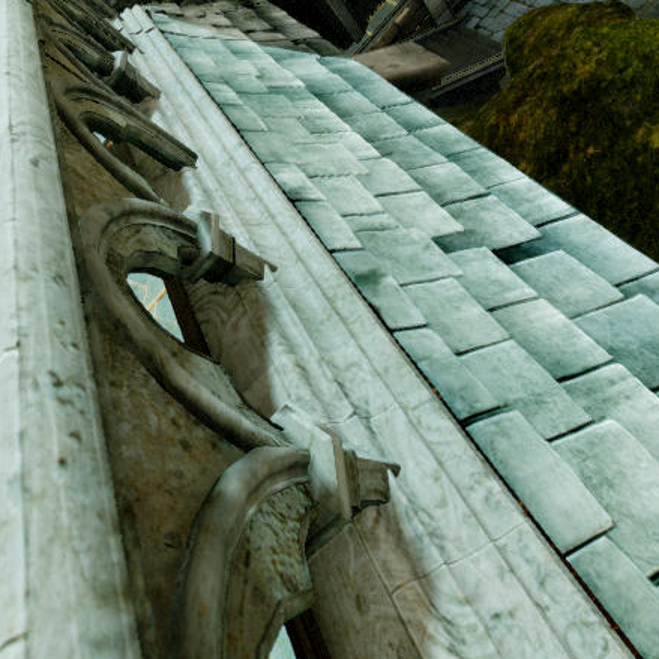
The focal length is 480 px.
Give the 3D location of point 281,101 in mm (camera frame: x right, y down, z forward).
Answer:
(-364, -1724, 3489)

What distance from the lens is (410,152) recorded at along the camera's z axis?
319cm

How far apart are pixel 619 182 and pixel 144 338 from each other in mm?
4861

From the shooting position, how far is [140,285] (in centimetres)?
295

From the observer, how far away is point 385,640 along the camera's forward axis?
1187 millimetres

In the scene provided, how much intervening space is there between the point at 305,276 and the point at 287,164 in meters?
1.03

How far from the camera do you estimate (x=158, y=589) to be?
2.18 feet

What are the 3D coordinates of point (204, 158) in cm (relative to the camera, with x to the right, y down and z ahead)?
(-71, -98, 264)

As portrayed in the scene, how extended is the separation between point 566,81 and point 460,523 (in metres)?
4.58

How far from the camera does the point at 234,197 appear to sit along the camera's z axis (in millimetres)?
2414

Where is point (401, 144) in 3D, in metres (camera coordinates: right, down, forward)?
(0.50, -1.29, 3.25)

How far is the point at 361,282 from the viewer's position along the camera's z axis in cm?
203

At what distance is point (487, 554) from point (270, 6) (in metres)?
6.36

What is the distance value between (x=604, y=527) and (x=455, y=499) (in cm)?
45

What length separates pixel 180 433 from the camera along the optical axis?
3.01 feet

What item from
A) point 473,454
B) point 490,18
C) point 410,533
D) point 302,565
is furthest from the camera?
point 490,18

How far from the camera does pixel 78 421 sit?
0.56 metres

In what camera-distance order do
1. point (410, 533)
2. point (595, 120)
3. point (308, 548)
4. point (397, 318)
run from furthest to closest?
1. point (595, 120)
2. point (397, 318)
3. point (410, 533)
4. point (308, 548)

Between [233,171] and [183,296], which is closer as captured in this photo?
[183,296]

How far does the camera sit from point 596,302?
2.27 m

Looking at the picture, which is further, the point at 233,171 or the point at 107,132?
the point at 233,171

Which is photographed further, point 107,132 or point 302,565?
point 107,132

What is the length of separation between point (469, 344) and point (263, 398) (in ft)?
2.75
